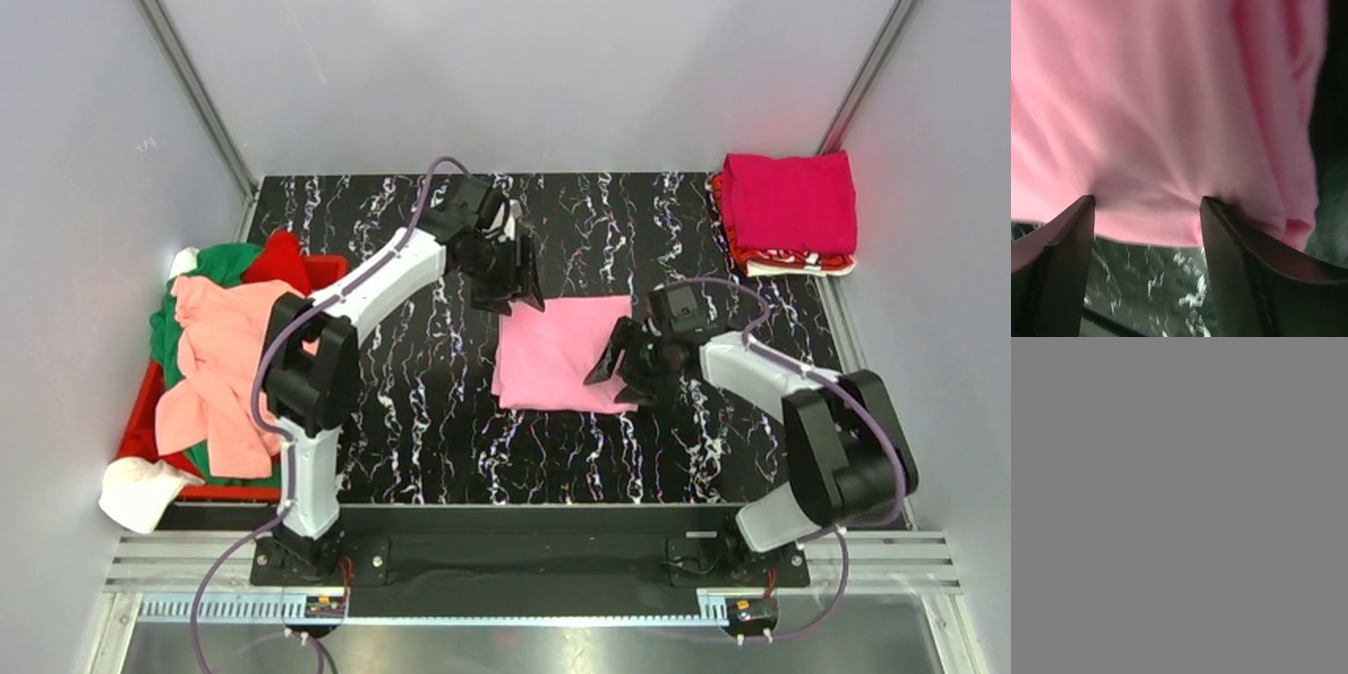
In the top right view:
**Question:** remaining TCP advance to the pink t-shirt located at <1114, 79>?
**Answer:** 1.9 cm

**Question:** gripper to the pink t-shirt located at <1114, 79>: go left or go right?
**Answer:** left

